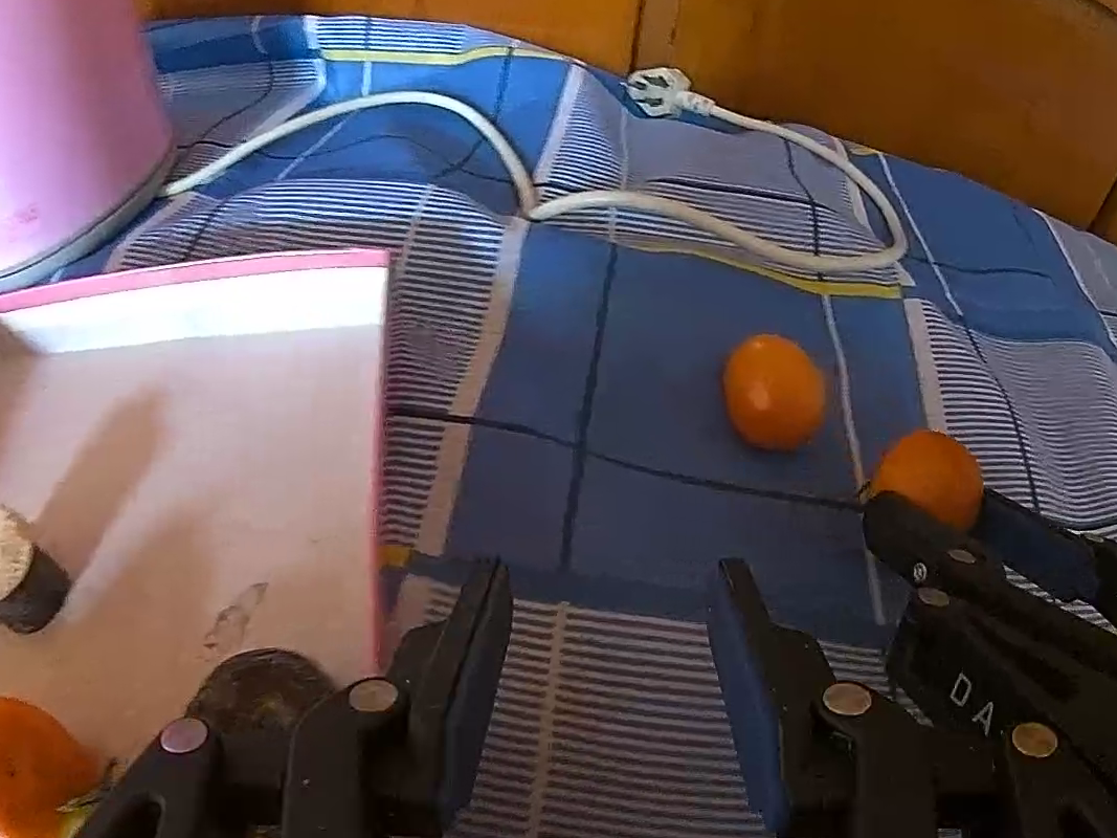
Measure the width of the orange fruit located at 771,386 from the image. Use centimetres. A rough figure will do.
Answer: 3 cm
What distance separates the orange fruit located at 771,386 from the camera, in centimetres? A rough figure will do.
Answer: 20 cm
